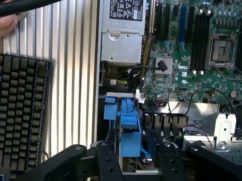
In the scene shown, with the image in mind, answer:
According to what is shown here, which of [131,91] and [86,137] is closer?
[131,91]

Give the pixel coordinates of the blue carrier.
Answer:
[129,126]

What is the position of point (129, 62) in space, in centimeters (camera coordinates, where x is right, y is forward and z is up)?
(1.4, 23.7, 4.8)

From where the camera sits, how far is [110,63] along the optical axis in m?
0.273

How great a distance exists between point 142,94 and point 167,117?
0.075m

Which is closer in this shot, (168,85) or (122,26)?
(122,26)

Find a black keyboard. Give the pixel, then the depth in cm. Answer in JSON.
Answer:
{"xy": [22, 112], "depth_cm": 36.8}

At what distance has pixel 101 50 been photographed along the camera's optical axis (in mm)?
232

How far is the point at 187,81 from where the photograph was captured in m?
0.400

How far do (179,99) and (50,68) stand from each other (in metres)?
0.353

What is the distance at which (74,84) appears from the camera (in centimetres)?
40.3

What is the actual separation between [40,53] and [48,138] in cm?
23.8

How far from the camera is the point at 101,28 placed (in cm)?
22.4

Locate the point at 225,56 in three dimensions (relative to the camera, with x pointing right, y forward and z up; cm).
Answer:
(28.2, 39.5, 9.5)

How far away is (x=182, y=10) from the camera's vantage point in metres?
0.372

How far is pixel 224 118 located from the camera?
1.084ft

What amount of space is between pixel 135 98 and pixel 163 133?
0.408 feet

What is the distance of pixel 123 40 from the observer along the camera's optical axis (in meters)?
0.232

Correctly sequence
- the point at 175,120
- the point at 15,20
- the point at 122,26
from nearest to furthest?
the point at 122,26 → the point at 175,120 → the point at 15,20
